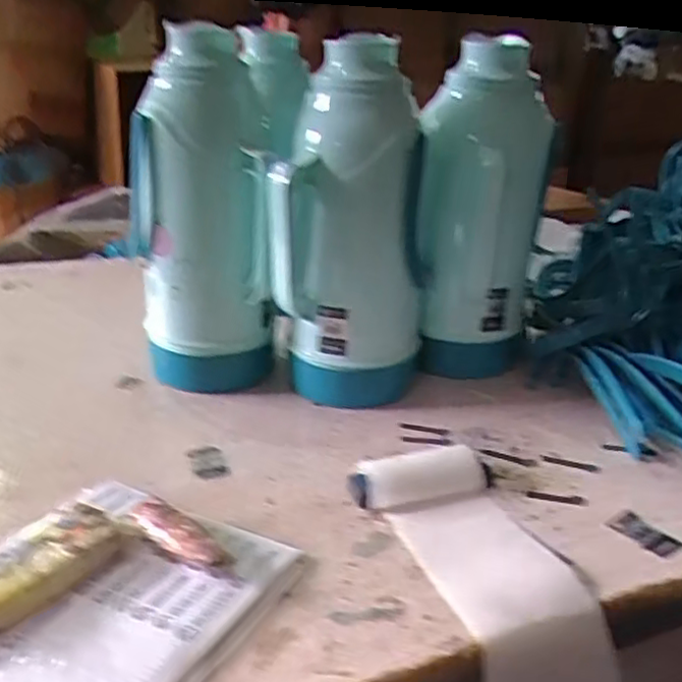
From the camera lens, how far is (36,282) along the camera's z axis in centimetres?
119.7

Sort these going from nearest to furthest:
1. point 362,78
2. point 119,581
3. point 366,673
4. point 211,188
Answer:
point 366,673, point 119,581, point 362,78, point 211,188

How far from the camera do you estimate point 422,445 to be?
29.17 inches

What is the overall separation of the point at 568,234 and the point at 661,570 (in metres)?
1.08

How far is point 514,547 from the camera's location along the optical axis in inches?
22.80

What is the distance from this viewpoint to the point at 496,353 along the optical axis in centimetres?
85.2

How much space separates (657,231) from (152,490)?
0.75m

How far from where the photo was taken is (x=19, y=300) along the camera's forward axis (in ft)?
3.69

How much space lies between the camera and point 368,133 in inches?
26.81

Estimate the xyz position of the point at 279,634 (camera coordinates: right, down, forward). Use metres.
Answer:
(-0.042, 0.202, 0.481)

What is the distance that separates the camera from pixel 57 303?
3.693 feet

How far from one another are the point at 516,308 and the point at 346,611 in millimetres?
464

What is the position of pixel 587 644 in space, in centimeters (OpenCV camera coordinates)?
(17.8, 21.9, 50.4)

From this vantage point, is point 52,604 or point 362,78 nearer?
point 52,604

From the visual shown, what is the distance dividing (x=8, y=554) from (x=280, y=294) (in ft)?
1.26

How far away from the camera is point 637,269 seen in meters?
0.86

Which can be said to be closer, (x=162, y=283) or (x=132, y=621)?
(x=132, y=621)

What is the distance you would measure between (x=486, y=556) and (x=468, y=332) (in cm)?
34.7

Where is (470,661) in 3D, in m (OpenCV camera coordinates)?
(0.088, 0.218, 0.476)

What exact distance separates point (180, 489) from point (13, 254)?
1.47 metres

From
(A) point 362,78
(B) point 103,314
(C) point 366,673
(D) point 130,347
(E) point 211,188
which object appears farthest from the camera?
(B) point 103,314

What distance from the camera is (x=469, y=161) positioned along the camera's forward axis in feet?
2.44

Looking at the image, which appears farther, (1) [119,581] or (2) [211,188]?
(2) [211,188]
